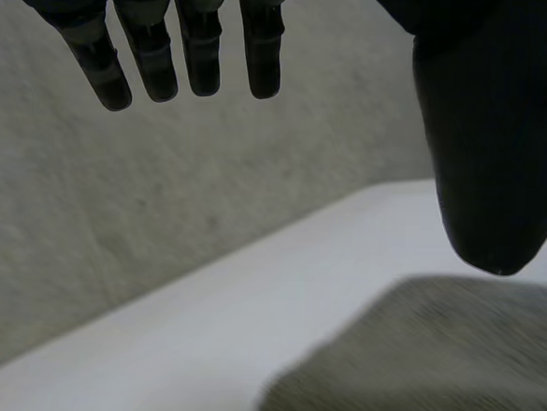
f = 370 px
1. How far does the camera sit from pixel <149, 271>? In meters, please. Number only.
0.645
2. dist pixel <294, 82> to pixel <145, 197>? In meters, please. Number only.
0.418
3. Estimate the true distance between pixel <54, 37> and pixel <350, 11>. In meters, please. Number only.
0.677
4. Give the depth of pixel <350, 11> relative to the camera. In meters, please. Number only.
0.916
5. Which is more close to camera, pixel <54, 37> or pixel <294, 82>?
pixel <54, 37>
6. the camera and pixel <343, 204> more than 0.4 metres apart? Return a boolean.
true
7. In this picture, how far from the camera is pixel <145, 197>? In meters, please. Number only.
0.645
8. Is the camera more than 0.4 metres away from pixel <101, 303>? Return a boolean.
true
